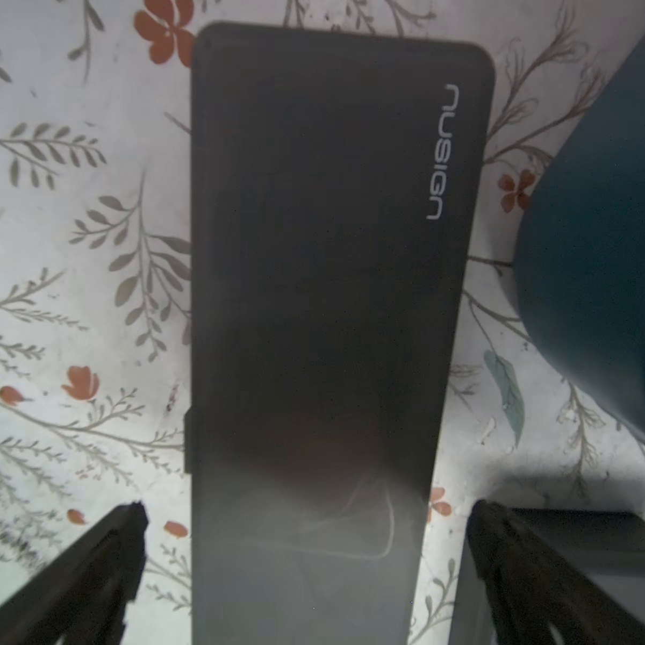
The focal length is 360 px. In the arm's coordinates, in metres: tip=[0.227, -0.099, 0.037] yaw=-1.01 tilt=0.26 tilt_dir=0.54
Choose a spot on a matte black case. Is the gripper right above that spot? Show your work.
Matte black case: pixel (330, 263)
Going straight down, the gripper lands at: (318, 480)
Error right in the image ≈ 0.003 m
Error up in the image ≈ 0.063 m
Image right, in the arm's axes = (cos(yaw), sin(yaw)) = (cos(-1.01), sin(-1.01)) = (0.532, -0.847)
Image up, in the arm's axes = (-sin(yaw), cos(yaw)) = (0.847, 0.532)
Move = error right × image right + error up × image up = 0.003 × (0.532, -0.847) + 0.063 × (0.847, 0.532) = (0.055, 0.031) m
Target = tip + move = (0.227, -0.099) + (0.055, 0.031) = (0.282, -0.068) m
Distance to move = √(0.055² + 0.031²) = 0.063 m
Lined up (within 0.02 m)? 0.063 ≥ 0.02, so no
